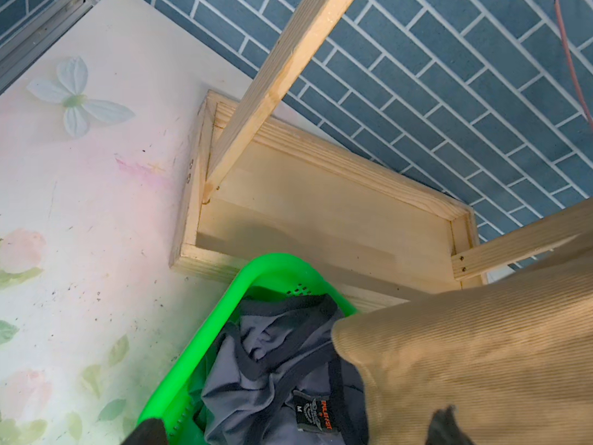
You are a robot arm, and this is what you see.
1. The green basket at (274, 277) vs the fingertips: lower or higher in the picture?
The green basket at (274, 277) is higher in the picture.
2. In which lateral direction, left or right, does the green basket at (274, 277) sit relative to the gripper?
Left, that's it.
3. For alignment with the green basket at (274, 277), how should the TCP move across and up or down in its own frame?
You'd move 2.2 cm left and 16.6 cm down.
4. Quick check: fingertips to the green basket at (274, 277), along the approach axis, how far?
Close to 28.5 cm.
